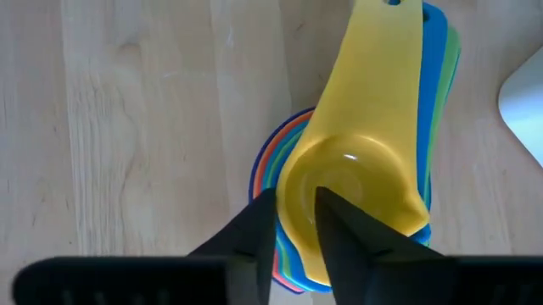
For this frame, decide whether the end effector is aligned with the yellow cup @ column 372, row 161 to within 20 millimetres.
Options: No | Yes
No
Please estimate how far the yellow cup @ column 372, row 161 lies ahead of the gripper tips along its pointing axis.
0.4 inches
